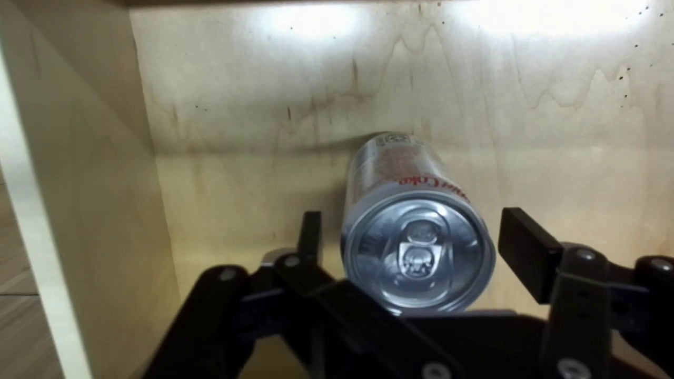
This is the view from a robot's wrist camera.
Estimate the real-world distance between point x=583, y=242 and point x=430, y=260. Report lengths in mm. My estimate is 157 mm.
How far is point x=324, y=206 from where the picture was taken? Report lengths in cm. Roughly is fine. 25 cm or so.
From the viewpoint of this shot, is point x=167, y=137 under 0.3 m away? yes
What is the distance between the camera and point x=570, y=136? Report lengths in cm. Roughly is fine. 22 cm.
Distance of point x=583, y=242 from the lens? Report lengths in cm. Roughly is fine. I'd estimate 24 cm.
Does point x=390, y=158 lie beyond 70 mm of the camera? yes
